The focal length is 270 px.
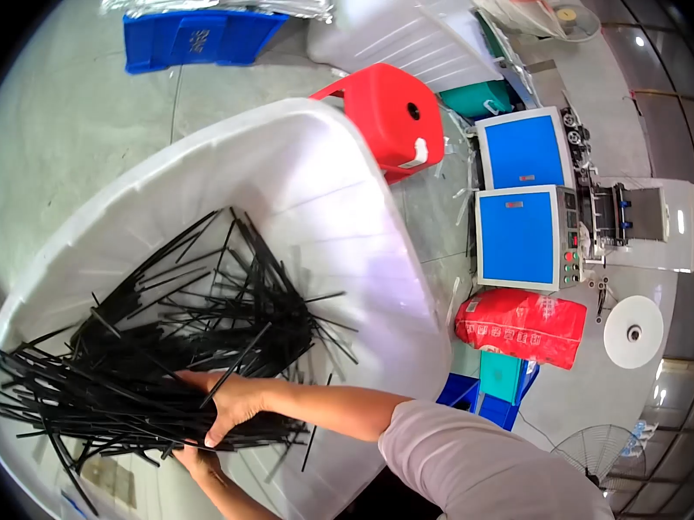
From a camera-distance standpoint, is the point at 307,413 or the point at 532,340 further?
the point at 532,340

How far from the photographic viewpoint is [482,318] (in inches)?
45.20

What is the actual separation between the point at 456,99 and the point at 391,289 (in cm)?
126.7

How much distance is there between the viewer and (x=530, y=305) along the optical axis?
0.996m

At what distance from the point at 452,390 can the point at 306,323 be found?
0.702 m

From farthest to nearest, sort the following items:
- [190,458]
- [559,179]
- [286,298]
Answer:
[559,179] > [286,298] > [190,458]

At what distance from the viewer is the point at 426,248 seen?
1.114 m

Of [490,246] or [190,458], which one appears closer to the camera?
[190,458]

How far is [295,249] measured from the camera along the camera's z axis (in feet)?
1.871

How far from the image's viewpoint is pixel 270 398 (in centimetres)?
28.0

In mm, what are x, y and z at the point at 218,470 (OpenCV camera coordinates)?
(-198, 304, 266)

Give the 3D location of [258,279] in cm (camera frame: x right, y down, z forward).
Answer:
(-22.5, 4.8, 65.1)

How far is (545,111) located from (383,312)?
1.269 meters

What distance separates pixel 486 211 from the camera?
3.540 ft

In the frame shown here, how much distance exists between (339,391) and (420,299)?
19.0cm

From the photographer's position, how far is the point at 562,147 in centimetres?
84.9

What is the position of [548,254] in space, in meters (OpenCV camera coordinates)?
(0.824, -0.038, 0.866)

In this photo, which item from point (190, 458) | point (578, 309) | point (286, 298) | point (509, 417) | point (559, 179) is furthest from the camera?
point (509, 417)

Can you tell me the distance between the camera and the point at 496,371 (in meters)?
1.337

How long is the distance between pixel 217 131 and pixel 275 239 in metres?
0.401

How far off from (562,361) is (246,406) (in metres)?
1.270

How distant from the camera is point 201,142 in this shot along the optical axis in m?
0.203

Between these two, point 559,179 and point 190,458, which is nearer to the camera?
point 190,458
